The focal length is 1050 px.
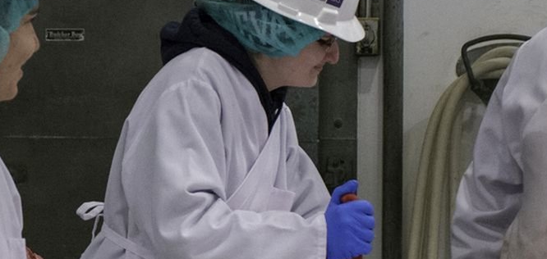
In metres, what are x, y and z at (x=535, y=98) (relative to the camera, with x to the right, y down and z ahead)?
(0.68, -0.08, 2.69)

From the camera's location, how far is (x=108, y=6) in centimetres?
389

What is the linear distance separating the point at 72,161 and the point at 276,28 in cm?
197

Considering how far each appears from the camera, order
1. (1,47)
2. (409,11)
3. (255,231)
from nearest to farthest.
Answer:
(1,47)
(255,231)
(409,11)

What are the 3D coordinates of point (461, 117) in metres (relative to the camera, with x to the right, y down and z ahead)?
(0.68, -0.04, 3.77)

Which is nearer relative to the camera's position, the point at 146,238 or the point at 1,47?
the point at 1,47

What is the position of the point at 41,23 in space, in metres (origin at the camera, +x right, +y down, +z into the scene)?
(-0.86, -0.40, 3.95)

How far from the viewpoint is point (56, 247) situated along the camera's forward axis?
403 cm

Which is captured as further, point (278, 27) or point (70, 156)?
point (70, 156)

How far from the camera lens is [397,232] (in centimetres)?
380

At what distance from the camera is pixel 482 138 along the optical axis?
2.85 metres

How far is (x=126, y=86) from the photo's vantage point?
3908mm

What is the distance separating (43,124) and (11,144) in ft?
0.48

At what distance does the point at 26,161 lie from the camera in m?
4.01

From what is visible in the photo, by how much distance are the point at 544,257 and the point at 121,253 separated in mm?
1039

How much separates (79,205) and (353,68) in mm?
1148

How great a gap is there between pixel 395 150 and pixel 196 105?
5.73 feet

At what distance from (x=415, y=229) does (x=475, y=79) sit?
0.57 meters

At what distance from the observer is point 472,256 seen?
2.83 m

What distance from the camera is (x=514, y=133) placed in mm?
2771

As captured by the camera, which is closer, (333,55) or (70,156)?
(333,55)

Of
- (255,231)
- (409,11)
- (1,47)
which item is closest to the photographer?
(1,47)

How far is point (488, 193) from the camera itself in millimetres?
2838
